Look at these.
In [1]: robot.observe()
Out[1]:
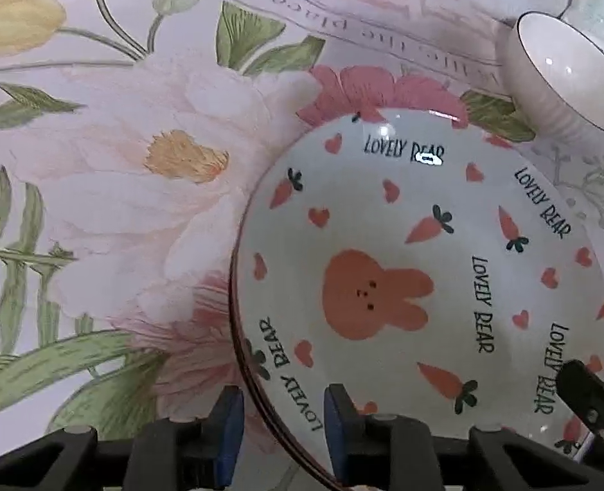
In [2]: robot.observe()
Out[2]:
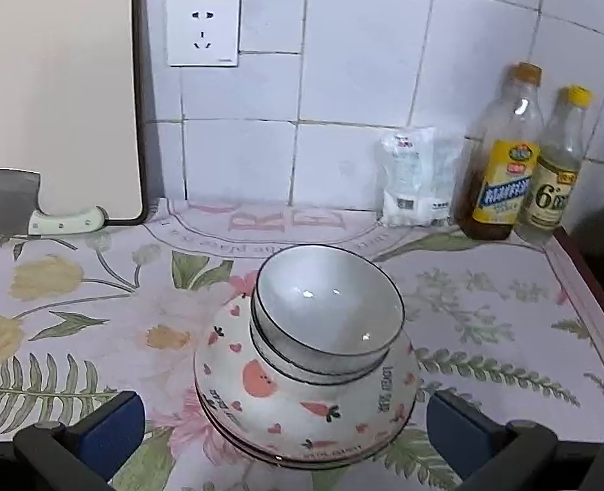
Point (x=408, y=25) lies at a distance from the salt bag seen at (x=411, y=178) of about 20 cm.
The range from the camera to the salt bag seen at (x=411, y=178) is 63 cm.
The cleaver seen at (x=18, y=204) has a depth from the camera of 58 cm.
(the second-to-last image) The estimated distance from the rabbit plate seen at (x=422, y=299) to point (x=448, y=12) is 29 cm.
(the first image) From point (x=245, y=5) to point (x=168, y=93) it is 10 cm.
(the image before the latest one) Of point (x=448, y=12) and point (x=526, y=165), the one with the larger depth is point (x=448, y=12).
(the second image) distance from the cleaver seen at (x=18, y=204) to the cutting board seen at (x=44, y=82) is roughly 17 cm
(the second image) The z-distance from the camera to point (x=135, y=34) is 50 cm.
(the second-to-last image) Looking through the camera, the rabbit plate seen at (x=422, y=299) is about 23 cm away.
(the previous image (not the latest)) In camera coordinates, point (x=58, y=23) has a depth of 28 cm.
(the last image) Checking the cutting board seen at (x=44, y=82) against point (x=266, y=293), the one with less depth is point (x=266, y=293).
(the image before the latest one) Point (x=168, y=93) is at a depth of 27 cm.
